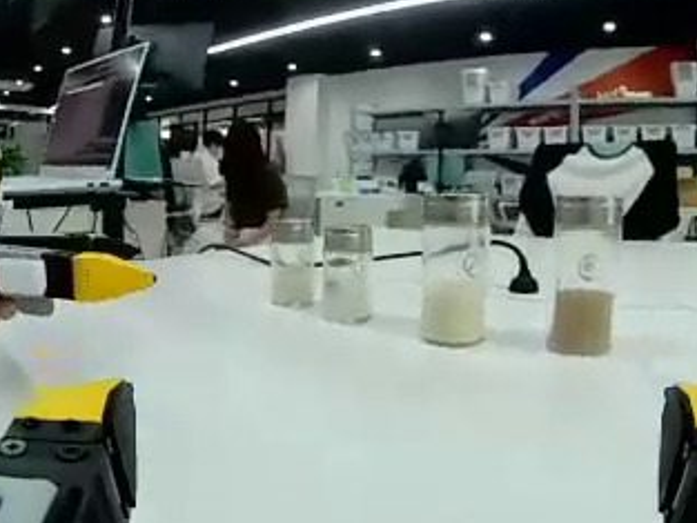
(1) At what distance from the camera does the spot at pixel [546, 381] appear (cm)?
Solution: Approximately 28.8 centimeters.
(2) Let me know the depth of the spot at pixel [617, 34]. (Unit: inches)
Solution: Approximately 164.8 inches.
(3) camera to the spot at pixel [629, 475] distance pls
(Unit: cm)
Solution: Approximately 17.0 centimeters.
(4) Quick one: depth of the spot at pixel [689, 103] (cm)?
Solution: Approximately 371.2 centimeters.
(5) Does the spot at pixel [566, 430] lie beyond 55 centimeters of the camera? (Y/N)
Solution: N.
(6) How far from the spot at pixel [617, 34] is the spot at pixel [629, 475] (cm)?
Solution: Approximately 557.6 centimeters.
